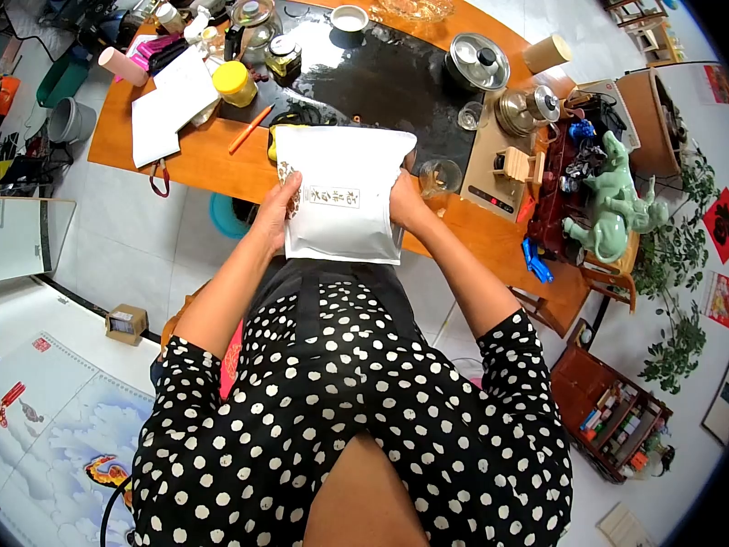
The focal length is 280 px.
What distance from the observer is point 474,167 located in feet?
2.074

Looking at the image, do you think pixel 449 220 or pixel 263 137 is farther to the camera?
pixel 449 220

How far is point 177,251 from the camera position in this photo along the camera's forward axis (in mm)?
1213

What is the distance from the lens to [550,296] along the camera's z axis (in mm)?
815

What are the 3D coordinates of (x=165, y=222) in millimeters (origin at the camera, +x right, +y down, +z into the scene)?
(-1039, -260, 1181)

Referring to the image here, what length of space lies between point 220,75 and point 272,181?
0.852 feet

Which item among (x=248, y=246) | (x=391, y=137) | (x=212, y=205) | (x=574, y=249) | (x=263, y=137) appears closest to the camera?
(x=391, y=137)

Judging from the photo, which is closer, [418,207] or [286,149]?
[418,207]

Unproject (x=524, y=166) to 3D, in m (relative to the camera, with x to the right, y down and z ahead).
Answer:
(0.408, -0.258, 0.583)

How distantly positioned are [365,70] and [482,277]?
0.529 m

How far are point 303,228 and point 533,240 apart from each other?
1.969ft

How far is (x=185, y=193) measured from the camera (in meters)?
1.180

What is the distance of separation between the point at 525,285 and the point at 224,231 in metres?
1.161

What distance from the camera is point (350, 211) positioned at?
0.387 metres

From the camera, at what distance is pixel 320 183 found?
1.324 ft

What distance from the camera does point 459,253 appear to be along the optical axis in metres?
0.358

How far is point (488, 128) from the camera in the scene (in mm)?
602

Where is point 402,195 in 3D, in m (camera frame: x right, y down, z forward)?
(0.052, -0.104, 0.366)

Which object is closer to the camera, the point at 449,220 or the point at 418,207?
the point at 418,207

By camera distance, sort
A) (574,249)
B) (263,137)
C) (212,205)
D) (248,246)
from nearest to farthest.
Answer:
(248,246), (263,137), (574,249), (212,205)

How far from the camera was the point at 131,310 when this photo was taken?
45.40 inches

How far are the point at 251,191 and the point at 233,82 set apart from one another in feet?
0.785

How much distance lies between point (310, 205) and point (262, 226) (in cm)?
8.3
